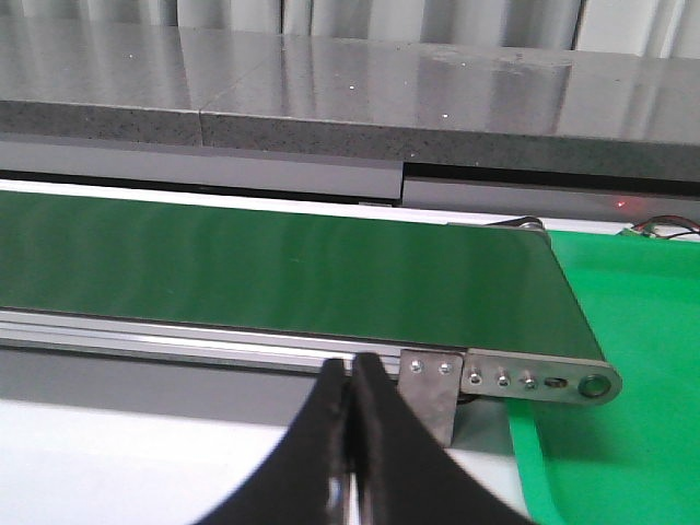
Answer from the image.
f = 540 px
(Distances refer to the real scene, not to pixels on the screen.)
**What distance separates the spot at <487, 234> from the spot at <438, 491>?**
356 millimeters.

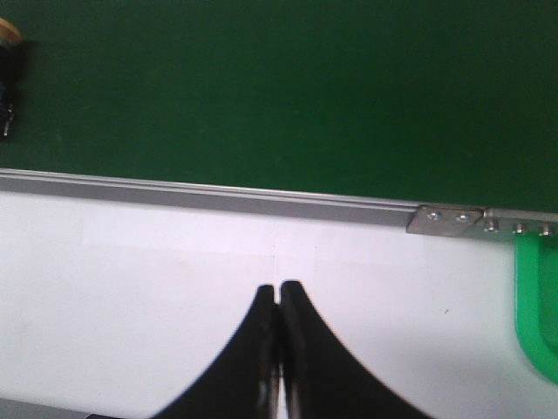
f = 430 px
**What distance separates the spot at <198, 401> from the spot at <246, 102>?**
229 millimeters.

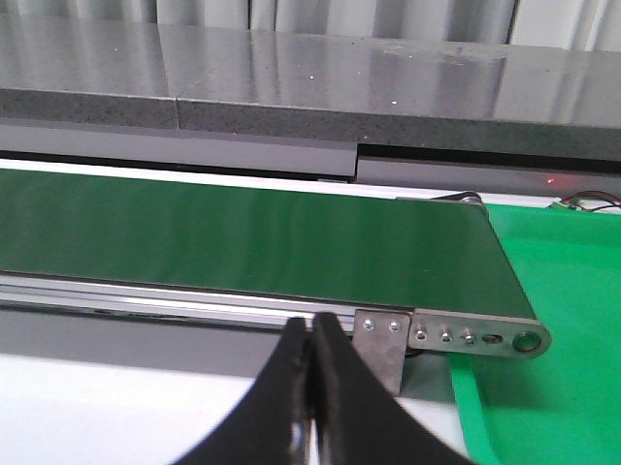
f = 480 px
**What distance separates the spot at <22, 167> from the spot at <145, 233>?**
352 millimeters.

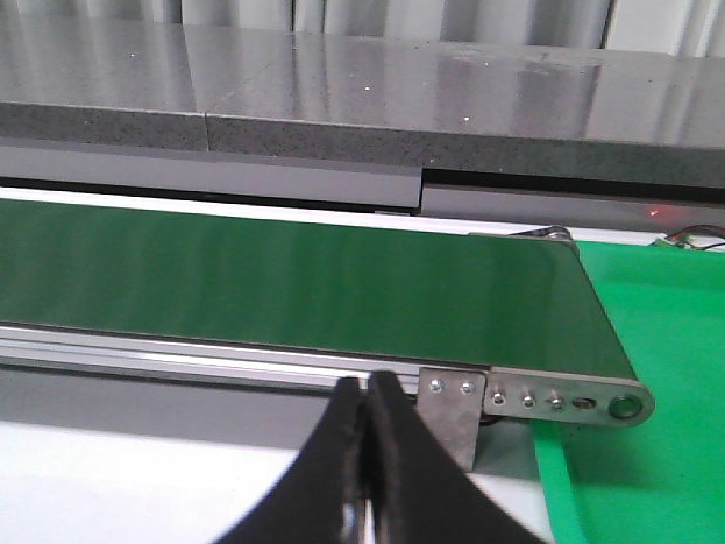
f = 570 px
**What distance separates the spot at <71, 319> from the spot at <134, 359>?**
41 millimeters.

